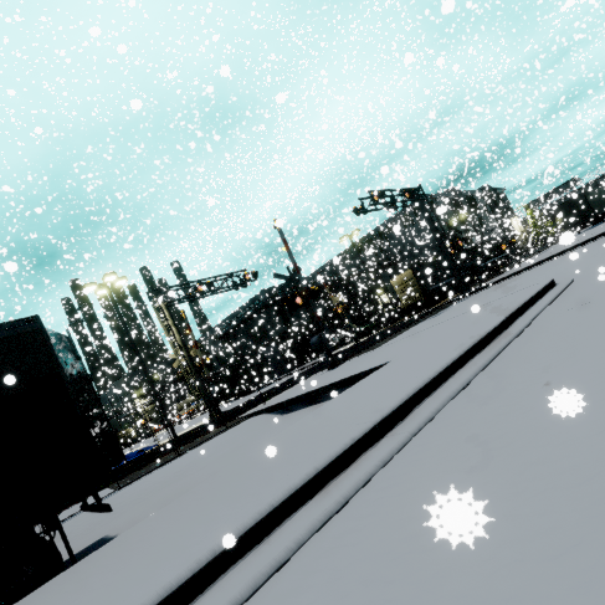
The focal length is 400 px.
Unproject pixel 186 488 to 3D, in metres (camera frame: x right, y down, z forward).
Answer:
(-2.63, 4.25, 8.52)

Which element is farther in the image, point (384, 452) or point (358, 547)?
point (384, 452)

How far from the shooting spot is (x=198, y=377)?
23.9m

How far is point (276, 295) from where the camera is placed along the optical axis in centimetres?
5145

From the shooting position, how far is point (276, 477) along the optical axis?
418 cm

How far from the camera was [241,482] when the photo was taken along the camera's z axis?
466cm

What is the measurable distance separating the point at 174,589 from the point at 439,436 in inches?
109

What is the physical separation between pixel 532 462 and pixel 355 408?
348 centimetres

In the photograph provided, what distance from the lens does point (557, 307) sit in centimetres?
837

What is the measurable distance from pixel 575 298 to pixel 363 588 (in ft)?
27.1

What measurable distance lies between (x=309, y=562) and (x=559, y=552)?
5.25 feet

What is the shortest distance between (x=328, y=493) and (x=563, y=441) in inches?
76.2

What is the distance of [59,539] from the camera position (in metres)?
8.63

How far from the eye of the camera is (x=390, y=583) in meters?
2.08

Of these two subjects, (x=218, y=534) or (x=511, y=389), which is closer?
(x=218, y=534)

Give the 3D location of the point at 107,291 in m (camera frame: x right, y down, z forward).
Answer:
(-11.22, -0.53, 22.40)

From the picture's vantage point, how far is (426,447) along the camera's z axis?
151 inches

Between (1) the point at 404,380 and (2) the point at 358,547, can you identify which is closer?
(2) the point at 358,547

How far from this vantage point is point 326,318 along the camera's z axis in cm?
5578

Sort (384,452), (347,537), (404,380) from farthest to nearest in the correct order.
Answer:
(404,380) → (384,452) → (347,537)

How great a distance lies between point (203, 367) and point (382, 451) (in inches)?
926

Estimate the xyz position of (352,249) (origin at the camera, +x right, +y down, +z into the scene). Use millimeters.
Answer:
(8975, -9378, 75389)

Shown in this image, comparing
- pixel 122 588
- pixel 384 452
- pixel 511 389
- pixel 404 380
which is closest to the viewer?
pixel 122 588
